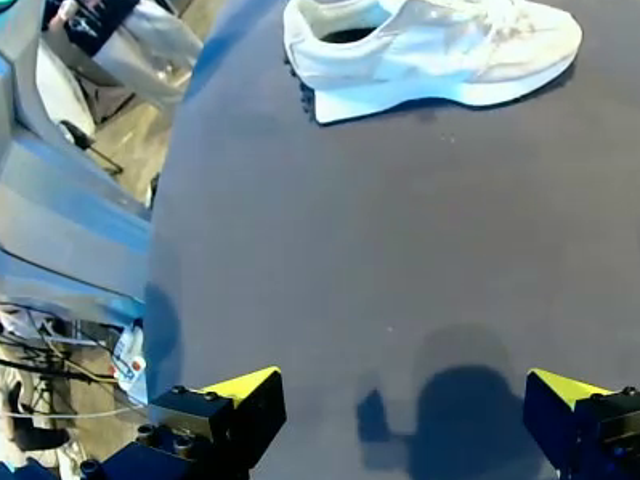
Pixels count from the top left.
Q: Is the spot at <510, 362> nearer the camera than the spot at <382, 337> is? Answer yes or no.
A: yes
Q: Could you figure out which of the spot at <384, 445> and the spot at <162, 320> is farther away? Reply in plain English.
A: That would be the spot at <162, 320>.
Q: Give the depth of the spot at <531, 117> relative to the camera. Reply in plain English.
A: It's 9.8 inches away.
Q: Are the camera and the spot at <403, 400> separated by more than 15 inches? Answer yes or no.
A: no
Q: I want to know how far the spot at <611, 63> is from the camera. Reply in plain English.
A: Its depth is about 9.0 inches.
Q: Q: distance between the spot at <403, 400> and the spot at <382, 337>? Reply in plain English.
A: Around 2.0 inches.
